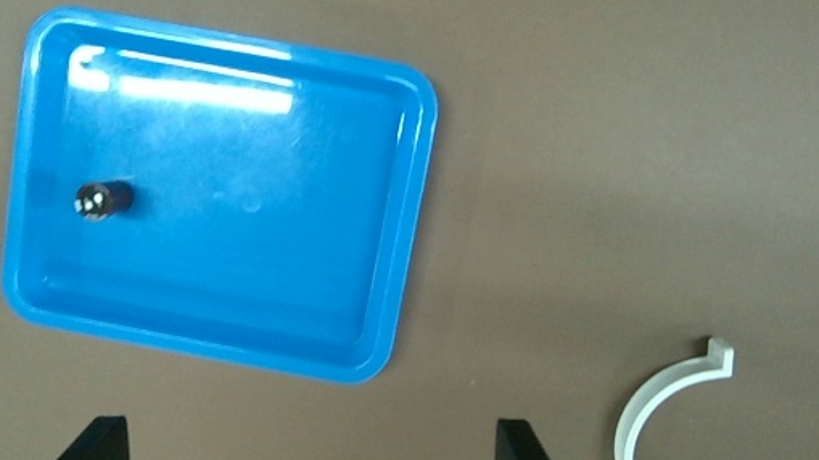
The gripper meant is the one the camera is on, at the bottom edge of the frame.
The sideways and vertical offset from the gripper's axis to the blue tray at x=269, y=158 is 59 millimetres left and 80 millimetres up.
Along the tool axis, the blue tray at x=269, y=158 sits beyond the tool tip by 372 millimetres.
